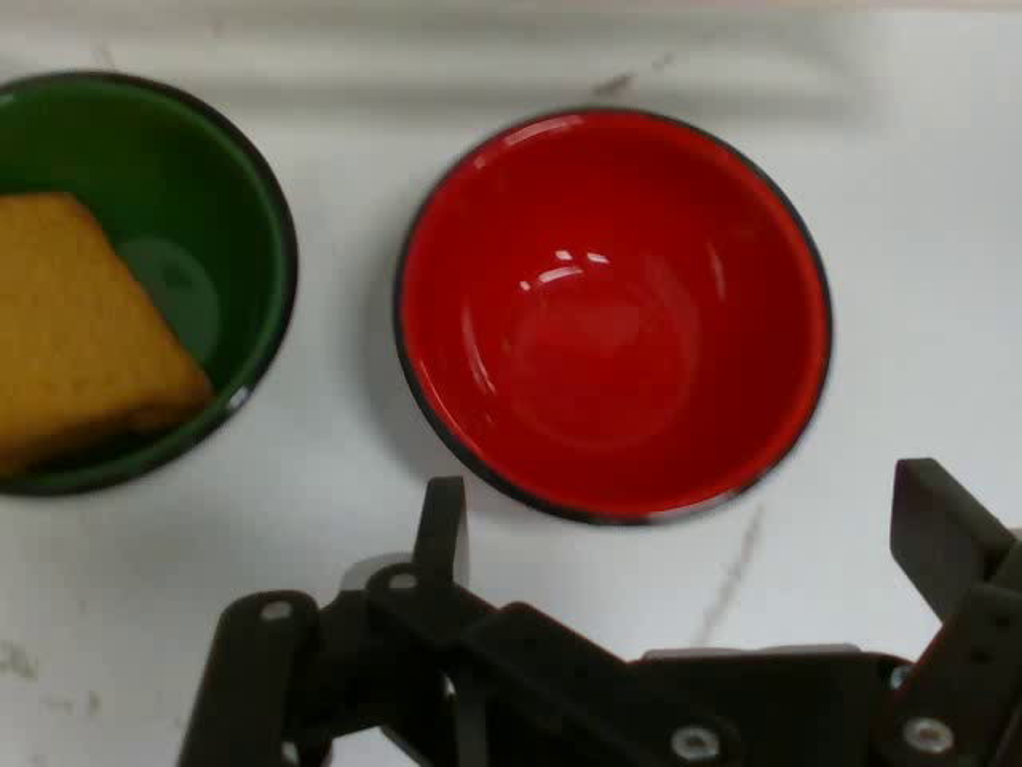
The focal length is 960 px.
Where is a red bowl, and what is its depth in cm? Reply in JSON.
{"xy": [615, 312], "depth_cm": 37.6}
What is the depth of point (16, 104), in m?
0.339
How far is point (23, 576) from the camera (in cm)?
33.6
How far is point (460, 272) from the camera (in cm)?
34.9
